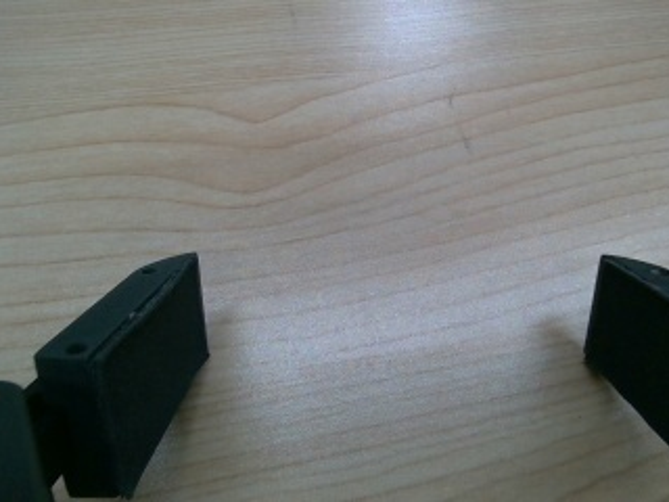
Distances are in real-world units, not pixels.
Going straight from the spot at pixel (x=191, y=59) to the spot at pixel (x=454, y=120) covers 8.5 cm.
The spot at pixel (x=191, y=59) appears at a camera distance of 14.6 cm.
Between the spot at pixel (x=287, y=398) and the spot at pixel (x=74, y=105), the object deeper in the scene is the spot at pixel (x=74, y=105).
